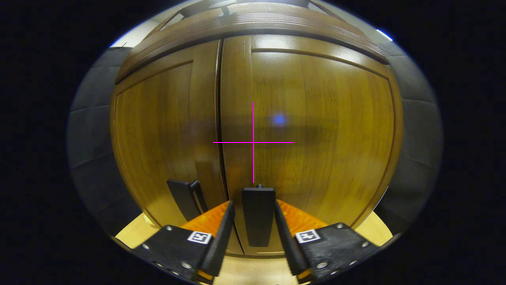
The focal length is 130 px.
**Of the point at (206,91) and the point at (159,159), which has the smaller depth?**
point at (206,91)

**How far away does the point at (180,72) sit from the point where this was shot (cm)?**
11.1

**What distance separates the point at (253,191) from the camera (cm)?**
11.0

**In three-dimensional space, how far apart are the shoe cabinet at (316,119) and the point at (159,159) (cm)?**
21.2

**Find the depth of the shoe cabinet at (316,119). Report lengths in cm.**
11.7

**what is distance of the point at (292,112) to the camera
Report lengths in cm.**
11.7

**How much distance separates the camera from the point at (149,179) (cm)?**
15.8

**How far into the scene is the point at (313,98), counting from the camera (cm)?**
11.3

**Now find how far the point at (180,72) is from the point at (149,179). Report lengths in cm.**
19.8

